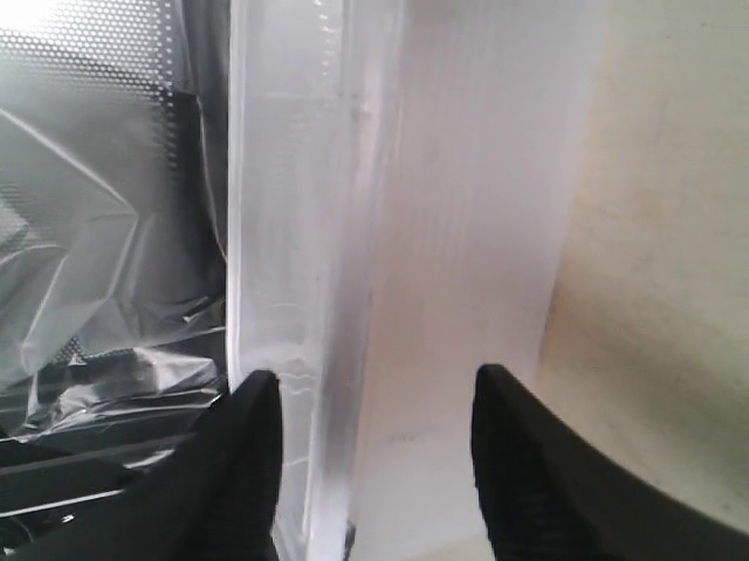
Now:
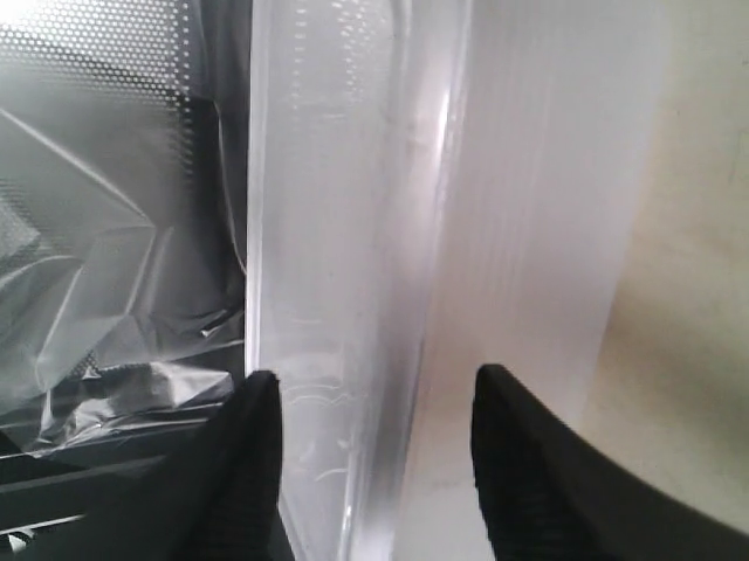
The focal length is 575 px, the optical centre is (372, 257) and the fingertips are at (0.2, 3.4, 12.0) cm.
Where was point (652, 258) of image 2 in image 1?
[591, 224]
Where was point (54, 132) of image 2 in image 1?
[45, 126]
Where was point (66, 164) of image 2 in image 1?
[54, 156]
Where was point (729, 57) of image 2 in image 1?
[659, 29]
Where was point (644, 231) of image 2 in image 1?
[583, 198]
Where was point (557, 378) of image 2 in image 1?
[505, 353]
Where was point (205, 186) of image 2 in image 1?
[188, 178]
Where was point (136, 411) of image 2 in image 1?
[120, 397]
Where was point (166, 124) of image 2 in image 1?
[151, 118]
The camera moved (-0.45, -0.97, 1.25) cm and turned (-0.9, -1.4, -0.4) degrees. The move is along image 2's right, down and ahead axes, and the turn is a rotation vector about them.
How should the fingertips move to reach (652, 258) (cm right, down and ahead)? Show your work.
In image 1: (591, 224)
Lens distortion: small
Corrected for the turn = (591, 224) rotated by (0.9, 1.4, 0.4) degrees = (608, 216)
Parallax in x = 608 − 652 = -44 px
Pixels from centre = 608 − 372 = 236 px
Depth = (focal length × move right − pixels from centre × move ahead) / parallax = (575 × (-0.45) − 236 × 1.25) / (-44) = (-258.75 − 295) / (-44) = -553.75 / (-44) = 12.6 cm
Right of the camera = (x − centre x) × depth / focal length = (652 − 372) × 12.6 / 575 = 6.1 cm
Down from the camera = (y − centre y) × depth / focal length = (258 − 257) × 12.6 / 575 = 0.0 cm
From the fingertips = (right, down, depth) − fingertips = (6.1, 0.0, 12.6) − (0.2, 3.4, 12.0) = (5.9, -3.4, 0.6) cm
If I closed now, would that point be between the fingertips? no
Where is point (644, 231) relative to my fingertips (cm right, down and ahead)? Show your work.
In image 1: (583, 198)
Lens distortion: small
Corrected for the turn = (583, 198) rotated by (0.9, 1.4, 0.4) degrees = (600, 190)
Parallax in x = 600 − 644 = -44 px
Pixels from centre = 600 − 372 = 228 px
Depth = (focal length × move right − pixels from centre × move ahead) / parallax = (575 × (-0.45) − 228 × 1.25) / (-44) = (-258.75 − 285) / (-44) = -543.75 / (-44) = 12.4 cm
Right of the camera = (x − centre x) × depth / focal length = (644 − 372) × 12.4 / 575 = 5.9 cm
Down from the camera = (y − centre y) × depth / focal length = (231 − 257) × 12.4 / 575 = -0.6 cm
From the fingertips = (right, down, depth) − fingertips = (5.9, -0.6, 12.4) − (0.2, 3.4, 12.0) = (5.7, -4.0, 0.4) cm
If I closed now, would that point be between the fingertips? no
